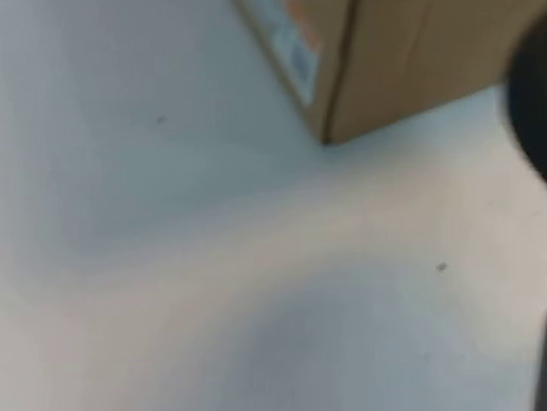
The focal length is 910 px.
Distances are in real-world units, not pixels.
> Compute the norm of the vector from the spot at x=11, y=114 to the spot at x=450, y=243.
8.9 inches
> In the actual world, the spot at x=60, y=258 is how far from the spot at x=203, y=372?
3.4 inches
> Does the spot at x=450, y=243 lie beyond 12 inches of the camera?
yes
> At what distance from the camera does the spot at x=402, y=407 appear?
15.6 inches
> Depth reading at the spot at x=203, y=372?
15.7 inches
> Along the viewing direction, how far away is the spot at x=412, y=60?
16.7 inches
> Camera-to-spot at x=11, y=114 range?
18.1 inches
